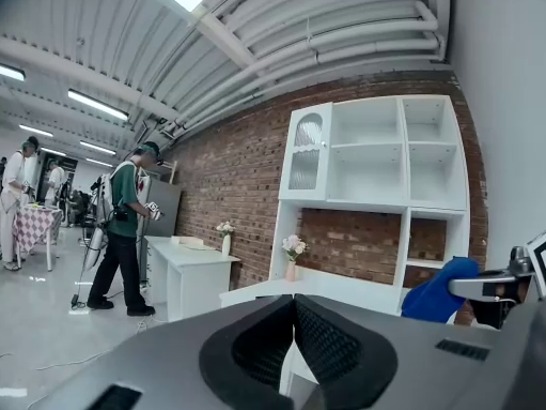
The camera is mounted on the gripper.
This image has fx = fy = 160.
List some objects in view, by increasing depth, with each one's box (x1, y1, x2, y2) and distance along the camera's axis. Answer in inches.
1. white desk: [220, 267, 409, 395], 32.4 in
2. white shelf cabinet: [280, 104, 332, 200], 36.6 in
3. pink flower vase: [285, 260, 296, 283], 39.5 in
4. white desk: [146, 237, 238, 321], 41.5 in
5. gray refrigerator: [138, 177, 182, 283], 80.6 in

